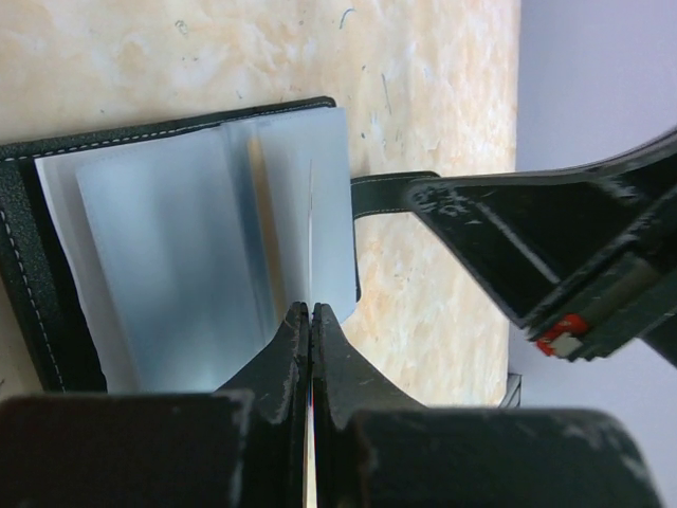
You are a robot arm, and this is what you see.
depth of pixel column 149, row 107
Looks like 5.3 in.
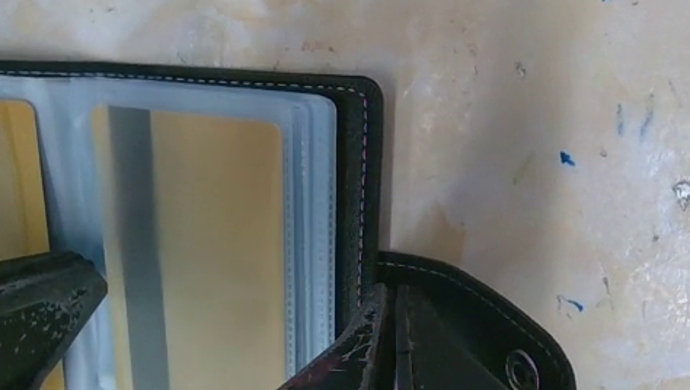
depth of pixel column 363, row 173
Looks like 5.7 in.
